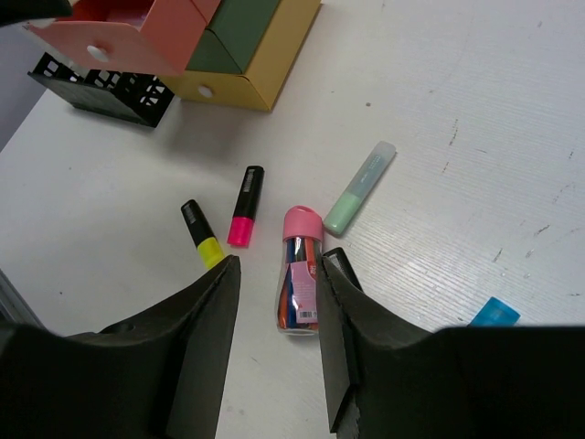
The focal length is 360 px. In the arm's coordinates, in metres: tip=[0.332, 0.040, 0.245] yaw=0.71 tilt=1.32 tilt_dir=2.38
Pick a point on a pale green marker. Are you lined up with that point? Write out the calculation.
Pale green marker: at (345, 208)
Going straight down, the gripper lands at: (372, 332)
Gap right in the image ≈ -0.015 m
Gap up in the image ≈ 0.127 m
Image right, in the arm's axes = (cos(yaw), sin(yaw)) = (cos(0.71), sin(0.71)) = (0.758, 0.652)
Image up, in the arm's axes = (-sin(yaw), cos(yaw)) = (-0.652, 0.758)
Move = gap right × image right + gap up × image up = -0.015 × (0.758, 0.652) + 0.127 × (-0.652, 0.758) = (-0.094, 0.086) m
New position = tip + move = (0.332, 0.040) + (-0.094, 0.086) = (0.238, 0.126) m
Distance to move = √((-0.094)² + 0.086²) = 0.127 m
Lined up (within 0.02 m)? 0.127 ≥ 0.02, so no
